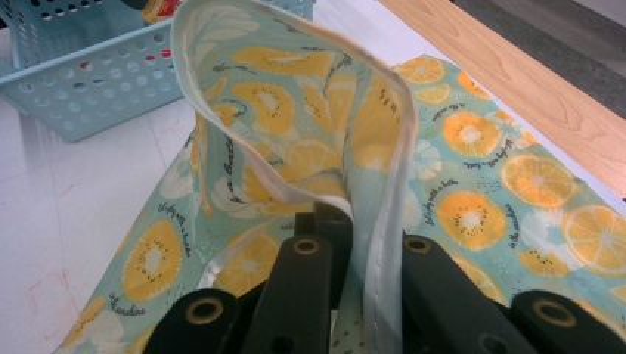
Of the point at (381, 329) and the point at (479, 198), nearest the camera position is the point at (381, 329).
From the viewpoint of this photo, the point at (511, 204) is 244 millimeters away.
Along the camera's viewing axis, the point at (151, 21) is 355 millimeters out.
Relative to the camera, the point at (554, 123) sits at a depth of 310 millimeters.
